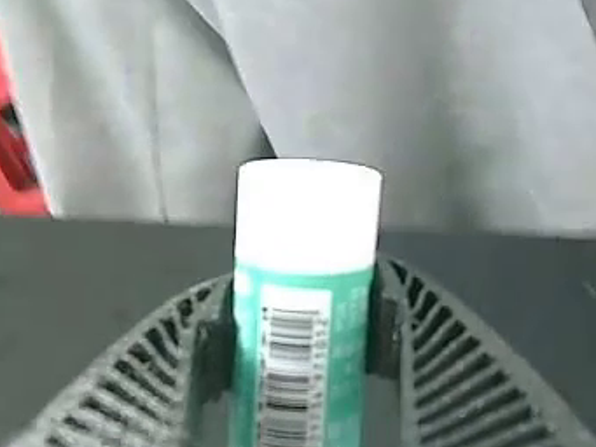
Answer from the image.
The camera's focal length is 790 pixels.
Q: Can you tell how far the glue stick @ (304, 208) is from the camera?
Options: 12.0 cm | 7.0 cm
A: 12.0 cm
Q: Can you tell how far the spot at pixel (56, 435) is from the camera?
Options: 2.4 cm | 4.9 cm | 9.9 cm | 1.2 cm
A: 9.9 cm
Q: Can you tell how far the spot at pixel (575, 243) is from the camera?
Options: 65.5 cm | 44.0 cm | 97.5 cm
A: 44.0 cm
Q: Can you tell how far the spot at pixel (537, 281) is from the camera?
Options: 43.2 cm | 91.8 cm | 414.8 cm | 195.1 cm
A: 43.2 cm
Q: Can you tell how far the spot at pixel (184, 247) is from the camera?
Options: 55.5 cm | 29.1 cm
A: 55.5 cm
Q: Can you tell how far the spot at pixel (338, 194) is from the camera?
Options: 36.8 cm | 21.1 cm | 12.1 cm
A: 12.1 cm
